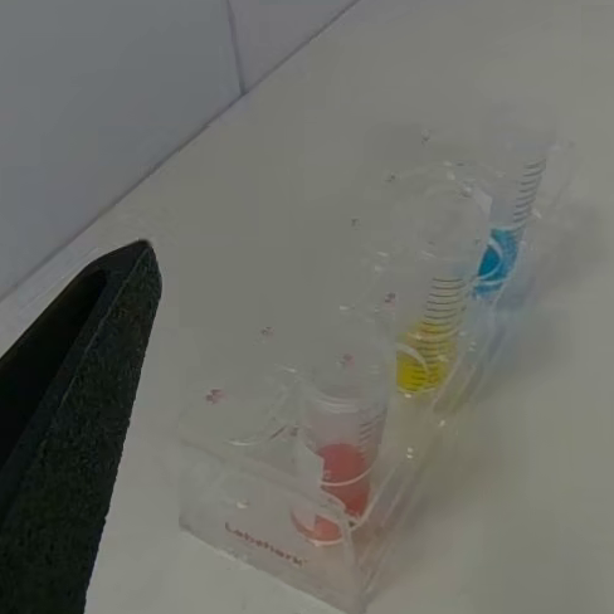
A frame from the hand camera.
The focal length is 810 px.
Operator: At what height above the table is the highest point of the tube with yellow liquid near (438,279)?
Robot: 6.8cm
